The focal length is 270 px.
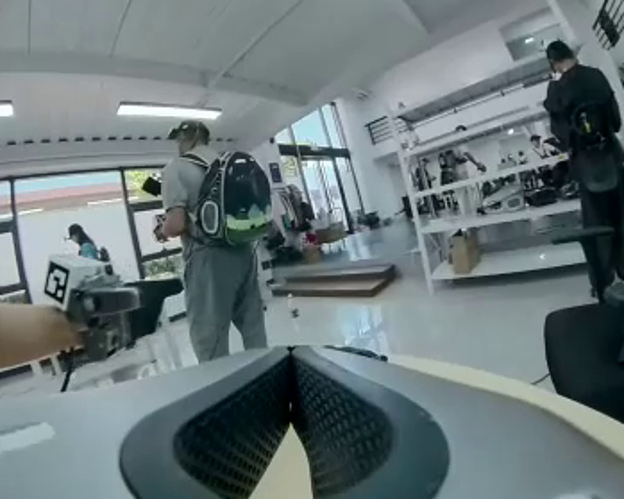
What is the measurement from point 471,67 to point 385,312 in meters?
7.851

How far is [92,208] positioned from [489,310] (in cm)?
505.6

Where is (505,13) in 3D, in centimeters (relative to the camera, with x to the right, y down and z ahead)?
(208.9, -235.8, 185.8)

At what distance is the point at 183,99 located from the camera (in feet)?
9.408

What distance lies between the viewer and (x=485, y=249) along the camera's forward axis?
9.498ft

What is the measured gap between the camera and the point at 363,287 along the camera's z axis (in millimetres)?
3241

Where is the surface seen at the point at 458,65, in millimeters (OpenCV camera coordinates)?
(4435, -5251, 6360)

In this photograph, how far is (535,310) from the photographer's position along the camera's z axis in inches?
68.84

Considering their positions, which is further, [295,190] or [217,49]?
[295,190]

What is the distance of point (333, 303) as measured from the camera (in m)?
3.230

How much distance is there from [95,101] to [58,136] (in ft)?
3.387

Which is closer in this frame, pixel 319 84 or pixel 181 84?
pixel 181 84

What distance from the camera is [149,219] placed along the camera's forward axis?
398.2cm

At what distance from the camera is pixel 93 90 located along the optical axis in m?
2.018

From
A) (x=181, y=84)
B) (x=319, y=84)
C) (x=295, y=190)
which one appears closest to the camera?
(x=181, y=84)

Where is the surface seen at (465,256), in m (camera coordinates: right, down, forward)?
(1.425, 0.090, 2.356)

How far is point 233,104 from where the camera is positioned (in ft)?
11.266

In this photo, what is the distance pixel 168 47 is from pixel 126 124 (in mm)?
1694

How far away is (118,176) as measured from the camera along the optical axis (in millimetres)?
3607

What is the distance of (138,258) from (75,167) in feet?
5.646

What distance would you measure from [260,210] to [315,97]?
3.086 meters

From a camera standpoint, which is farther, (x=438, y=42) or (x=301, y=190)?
(x=301, y=190)

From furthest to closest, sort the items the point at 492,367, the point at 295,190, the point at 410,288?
1. the point at 295,190
2. the point at 410,288
3. the point at 492,367
